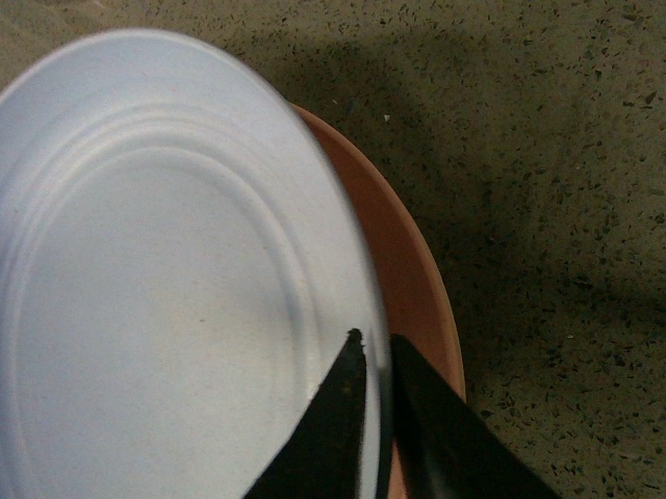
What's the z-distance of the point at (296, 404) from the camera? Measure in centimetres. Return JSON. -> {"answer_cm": 11.9}
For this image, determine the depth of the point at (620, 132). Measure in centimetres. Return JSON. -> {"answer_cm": 13.1}
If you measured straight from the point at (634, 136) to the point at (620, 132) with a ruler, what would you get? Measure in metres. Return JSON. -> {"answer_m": 0.004}
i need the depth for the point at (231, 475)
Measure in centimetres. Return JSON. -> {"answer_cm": 12.4}
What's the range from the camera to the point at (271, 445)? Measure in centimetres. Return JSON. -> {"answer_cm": 12.0}
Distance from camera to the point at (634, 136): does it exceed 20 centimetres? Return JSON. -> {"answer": false}
